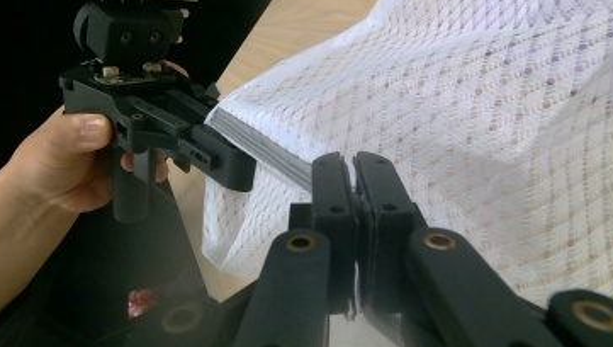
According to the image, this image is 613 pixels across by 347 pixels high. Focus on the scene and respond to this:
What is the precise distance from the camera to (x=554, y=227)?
12.3cm

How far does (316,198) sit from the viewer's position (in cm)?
8.3

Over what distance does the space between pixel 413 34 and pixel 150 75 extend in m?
0.157

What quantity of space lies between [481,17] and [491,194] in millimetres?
93

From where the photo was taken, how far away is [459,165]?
157 millimetres

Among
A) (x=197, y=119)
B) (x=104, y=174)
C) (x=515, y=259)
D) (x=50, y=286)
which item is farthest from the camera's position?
(x=50, y=286)

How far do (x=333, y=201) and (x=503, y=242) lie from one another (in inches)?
3.45

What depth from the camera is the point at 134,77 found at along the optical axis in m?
0.217

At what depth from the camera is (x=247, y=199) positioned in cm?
18.7

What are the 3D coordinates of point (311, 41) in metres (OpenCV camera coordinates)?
(0.005, -0.121, 0.335)

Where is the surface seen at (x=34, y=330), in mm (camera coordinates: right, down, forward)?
(-262, 151, 367)

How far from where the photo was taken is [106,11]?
198mm

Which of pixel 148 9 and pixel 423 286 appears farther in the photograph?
pixel 148 9

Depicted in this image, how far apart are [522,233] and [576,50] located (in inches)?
3.00

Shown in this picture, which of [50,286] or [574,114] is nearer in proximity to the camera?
[574,114]

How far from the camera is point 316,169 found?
98mm

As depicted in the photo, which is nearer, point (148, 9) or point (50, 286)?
point (148, 9)

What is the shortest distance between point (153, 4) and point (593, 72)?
0.235m

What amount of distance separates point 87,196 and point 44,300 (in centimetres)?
19.5

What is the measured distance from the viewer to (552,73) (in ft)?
0.472

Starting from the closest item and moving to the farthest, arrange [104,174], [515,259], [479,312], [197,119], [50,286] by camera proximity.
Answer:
1. [479,312]
2. [515,259]
3. [197,119]
4. [104,174]
5. [50,286]

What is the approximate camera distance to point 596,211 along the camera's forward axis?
4.51 inches

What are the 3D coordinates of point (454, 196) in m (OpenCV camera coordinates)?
(0.063, 0.010, 0.155)
